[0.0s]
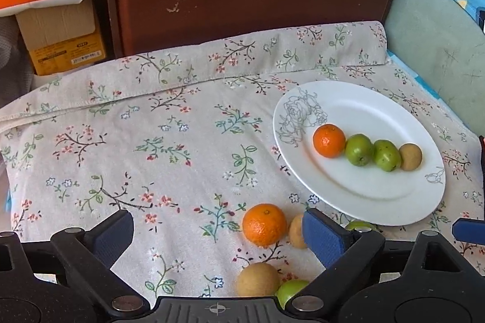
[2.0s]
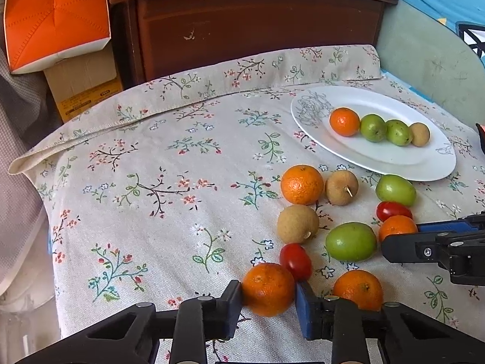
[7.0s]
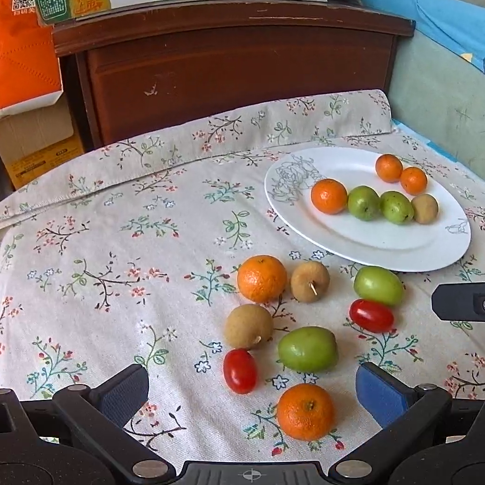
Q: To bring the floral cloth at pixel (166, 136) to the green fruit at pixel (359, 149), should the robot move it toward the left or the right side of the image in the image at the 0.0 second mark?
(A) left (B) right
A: B
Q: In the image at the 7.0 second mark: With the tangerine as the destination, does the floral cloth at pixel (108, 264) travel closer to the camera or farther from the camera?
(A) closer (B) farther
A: A
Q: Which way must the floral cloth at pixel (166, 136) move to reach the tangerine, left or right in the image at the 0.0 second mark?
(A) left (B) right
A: B
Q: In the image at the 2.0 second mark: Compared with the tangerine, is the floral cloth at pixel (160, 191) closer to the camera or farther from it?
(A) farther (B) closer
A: A
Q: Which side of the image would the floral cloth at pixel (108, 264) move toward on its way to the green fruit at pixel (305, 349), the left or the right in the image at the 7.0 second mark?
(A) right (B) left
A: A
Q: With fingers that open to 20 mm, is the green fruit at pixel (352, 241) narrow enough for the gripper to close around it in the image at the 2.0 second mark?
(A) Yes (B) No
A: B
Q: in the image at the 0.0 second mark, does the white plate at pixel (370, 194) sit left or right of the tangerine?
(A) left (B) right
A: B
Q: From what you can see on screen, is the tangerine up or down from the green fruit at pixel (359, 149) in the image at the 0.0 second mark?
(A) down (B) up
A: A
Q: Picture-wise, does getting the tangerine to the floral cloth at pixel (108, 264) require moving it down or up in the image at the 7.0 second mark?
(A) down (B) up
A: B
